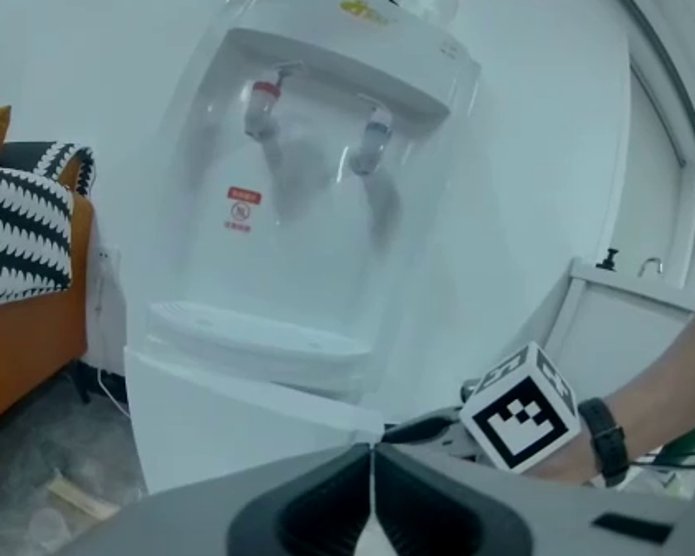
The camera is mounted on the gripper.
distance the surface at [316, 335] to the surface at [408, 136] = 25.1 centimeters
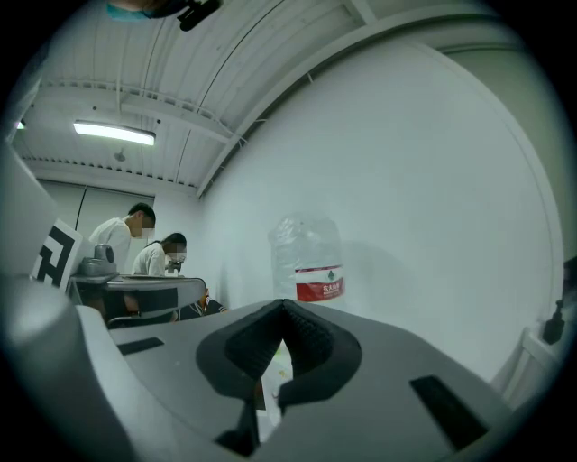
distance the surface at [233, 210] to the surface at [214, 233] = 66.7 centimeters
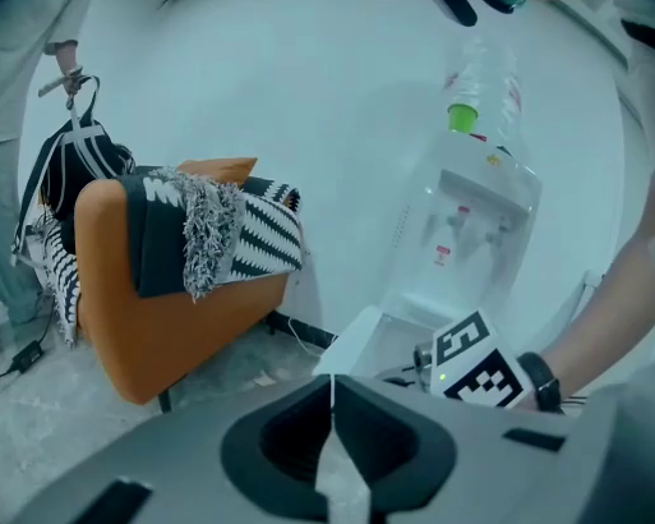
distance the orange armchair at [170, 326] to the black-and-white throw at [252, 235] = 24.0 centimeters
